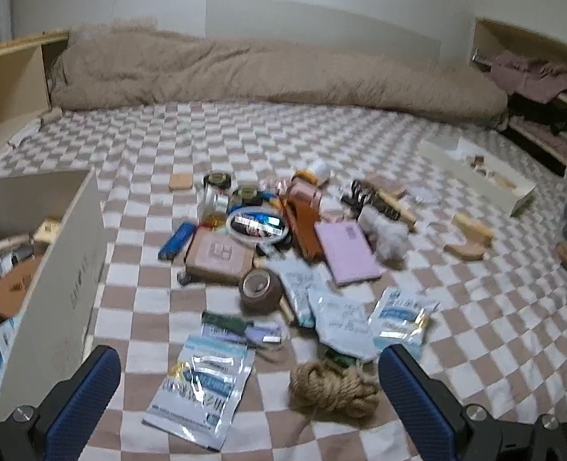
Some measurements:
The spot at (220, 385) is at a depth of 9.0 in.
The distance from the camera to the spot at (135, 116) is 31.0 in.
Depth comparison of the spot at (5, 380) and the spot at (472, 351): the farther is the spot at (472, 351).
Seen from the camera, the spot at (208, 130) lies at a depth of 28.8 in.
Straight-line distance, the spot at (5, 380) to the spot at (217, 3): 53.9 in.
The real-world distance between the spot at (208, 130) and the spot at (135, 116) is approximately 10.3 in.
